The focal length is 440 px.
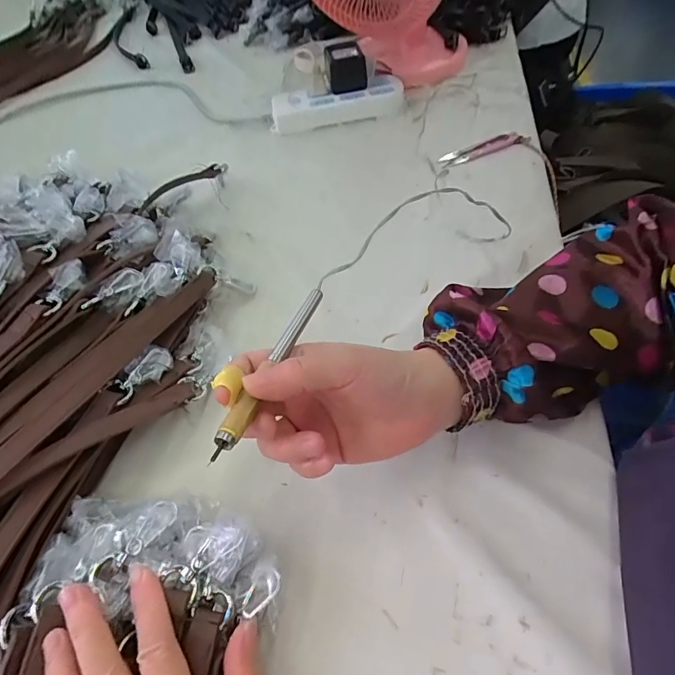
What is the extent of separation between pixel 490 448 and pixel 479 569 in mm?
80

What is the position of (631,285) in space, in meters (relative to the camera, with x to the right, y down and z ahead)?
(0.193, -0.034, 0.290)

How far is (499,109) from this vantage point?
0.579 meters

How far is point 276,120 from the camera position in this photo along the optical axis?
62.7 centimetres

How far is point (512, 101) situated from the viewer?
1.862ft

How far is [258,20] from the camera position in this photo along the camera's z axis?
87.0 centimetres

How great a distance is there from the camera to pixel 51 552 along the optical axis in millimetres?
259

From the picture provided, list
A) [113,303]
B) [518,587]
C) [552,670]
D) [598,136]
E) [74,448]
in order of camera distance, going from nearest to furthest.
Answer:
[552,670], [518,587], [74,448], [113,303], [598,136]

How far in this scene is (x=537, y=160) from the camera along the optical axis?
0.506 m

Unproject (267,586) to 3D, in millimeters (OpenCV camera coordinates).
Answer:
(-39, 139, 247)

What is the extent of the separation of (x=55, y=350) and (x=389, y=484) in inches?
10.39

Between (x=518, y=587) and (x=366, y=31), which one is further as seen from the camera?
(x=366, y=31)

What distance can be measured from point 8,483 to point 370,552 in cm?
21.8

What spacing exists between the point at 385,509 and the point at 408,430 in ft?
0.222

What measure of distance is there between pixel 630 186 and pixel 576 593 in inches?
29.21

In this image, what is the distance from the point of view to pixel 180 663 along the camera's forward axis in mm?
215

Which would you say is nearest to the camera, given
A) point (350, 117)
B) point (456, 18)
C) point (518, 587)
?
point (518, 587)

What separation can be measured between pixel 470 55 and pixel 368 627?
0.784 meters

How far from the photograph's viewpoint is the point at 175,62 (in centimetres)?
82.1

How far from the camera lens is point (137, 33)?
96.0cm

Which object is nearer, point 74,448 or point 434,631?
point 434,631

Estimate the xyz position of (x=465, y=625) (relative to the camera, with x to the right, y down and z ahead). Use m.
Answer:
(0.071, 0.160, 0.246)

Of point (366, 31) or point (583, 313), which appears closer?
point (583, 313)
